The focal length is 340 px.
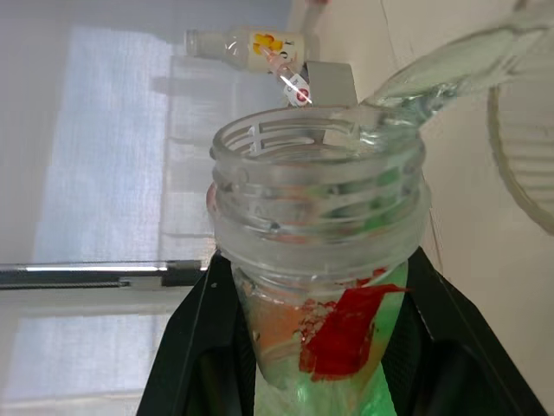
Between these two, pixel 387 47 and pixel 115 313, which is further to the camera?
pixel 115 313

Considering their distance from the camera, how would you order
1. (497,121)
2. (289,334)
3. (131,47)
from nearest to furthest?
(289,334), (497,121), (131,47)

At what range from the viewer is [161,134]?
81.7 cm

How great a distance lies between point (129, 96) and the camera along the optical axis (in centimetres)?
82.0

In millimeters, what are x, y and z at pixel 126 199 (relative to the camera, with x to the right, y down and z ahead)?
(-327, -18, 750)

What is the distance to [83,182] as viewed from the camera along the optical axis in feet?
2.429

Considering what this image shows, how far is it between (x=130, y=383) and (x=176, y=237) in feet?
0.942

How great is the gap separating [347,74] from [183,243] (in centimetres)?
50.5

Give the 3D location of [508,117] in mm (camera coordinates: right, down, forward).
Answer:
(124, -48, 181)

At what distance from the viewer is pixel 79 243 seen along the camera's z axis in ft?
2.294

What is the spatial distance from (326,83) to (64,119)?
668mm

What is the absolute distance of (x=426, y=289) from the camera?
6.4cm

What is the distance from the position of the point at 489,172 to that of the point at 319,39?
39.3 centimetres

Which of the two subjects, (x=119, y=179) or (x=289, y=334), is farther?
(x=119, y=179)

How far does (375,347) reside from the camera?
0.063 metres

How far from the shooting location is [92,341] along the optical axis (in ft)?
2.085

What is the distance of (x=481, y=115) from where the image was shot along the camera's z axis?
0.635 feet

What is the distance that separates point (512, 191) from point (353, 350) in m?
0.167

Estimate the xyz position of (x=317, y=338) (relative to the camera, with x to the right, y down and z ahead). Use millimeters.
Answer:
(7, 23, 60)

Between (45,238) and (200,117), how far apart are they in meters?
0.430

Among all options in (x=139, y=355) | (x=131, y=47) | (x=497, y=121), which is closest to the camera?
(x=497, y=121)

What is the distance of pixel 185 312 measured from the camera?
6.5 cm

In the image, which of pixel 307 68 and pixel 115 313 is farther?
pixel 115 313
